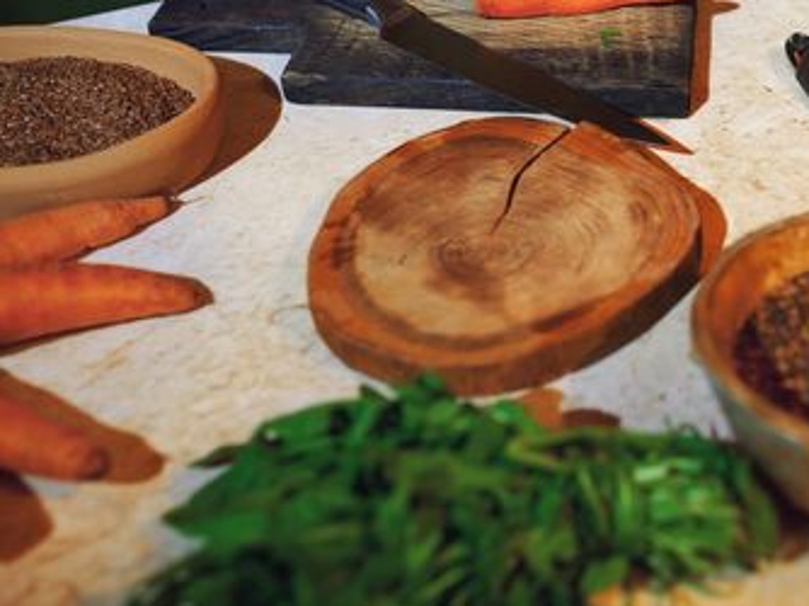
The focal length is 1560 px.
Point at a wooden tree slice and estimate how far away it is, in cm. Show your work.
Location: (502, 253)
Edges: (308, 292), (696, 219)
Span in the image = √((696 − 308)² + (292 − 219)²) = 395 px
Real span ≈ 21.4 cm
Depth = focal length × real span / span in the image = 1560 × 21.4 / 395 = 84.5 cm
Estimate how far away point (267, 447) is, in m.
0.722
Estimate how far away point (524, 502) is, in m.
0.684
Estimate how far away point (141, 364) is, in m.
0.825
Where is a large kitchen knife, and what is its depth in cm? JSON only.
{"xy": [444, 42], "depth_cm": 100.7}
